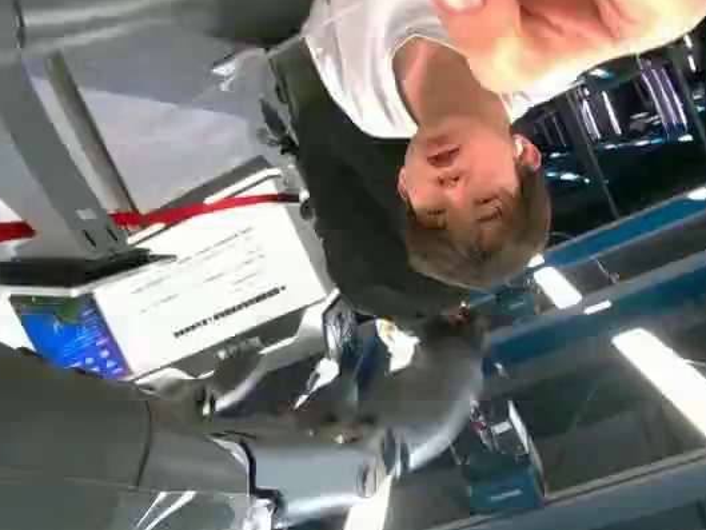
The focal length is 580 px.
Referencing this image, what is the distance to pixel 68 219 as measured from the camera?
4.216 feet

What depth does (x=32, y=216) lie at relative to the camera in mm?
1296

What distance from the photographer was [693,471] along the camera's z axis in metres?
2.21

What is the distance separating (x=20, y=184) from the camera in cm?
127.7

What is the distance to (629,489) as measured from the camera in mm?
2267

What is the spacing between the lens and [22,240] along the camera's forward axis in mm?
1325

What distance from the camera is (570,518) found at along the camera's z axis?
2.33 metres

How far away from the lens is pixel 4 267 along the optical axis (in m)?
1.37

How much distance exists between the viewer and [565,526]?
233.9cm
